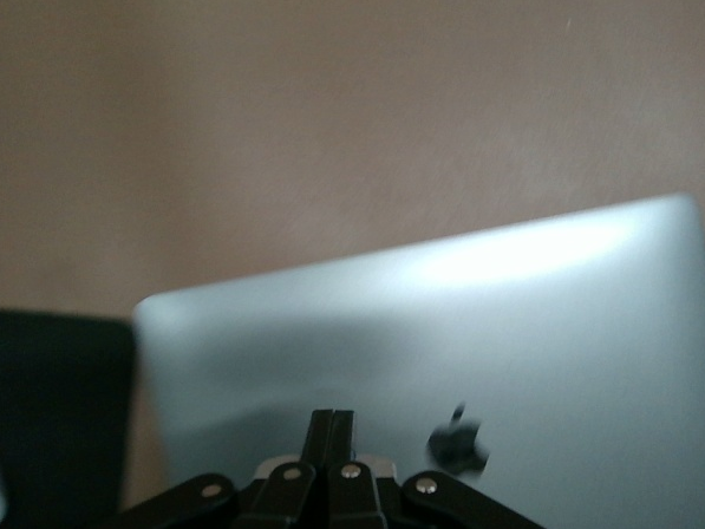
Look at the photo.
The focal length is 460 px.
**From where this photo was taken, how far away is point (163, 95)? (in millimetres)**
255 millimetres.

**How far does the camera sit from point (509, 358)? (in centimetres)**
23.9 centimetres.

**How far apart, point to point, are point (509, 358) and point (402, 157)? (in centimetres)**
12.2 centimetres.

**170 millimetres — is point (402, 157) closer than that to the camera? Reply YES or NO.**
NO.

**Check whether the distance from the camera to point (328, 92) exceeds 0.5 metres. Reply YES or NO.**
NO.

